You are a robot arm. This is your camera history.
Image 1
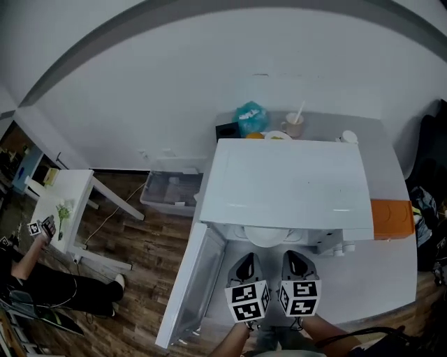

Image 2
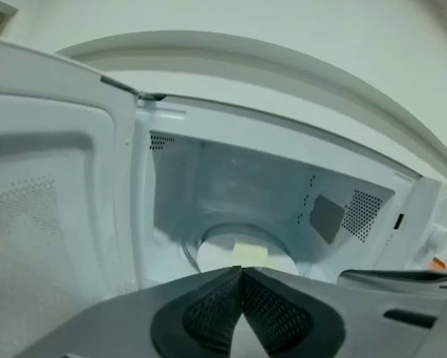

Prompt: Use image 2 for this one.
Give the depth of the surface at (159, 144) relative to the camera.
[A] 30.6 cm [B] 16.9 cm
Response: [B]

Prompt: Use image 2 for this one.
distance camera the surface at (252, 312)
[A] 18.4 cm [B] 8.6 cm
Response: [B]

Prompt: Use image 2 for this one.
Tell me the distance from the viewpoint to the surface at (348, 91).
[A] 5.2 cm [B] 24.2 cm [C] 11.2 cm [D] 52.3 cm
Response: [C]

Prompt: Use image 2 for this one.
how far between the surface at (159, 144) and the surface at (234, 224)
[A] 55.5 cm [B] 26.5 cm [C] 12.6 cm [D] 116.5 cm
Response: [B]

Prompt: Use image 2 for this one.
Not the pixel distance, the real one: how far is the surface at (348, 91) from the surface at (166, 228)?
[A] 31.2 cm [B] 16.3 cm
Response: [A]

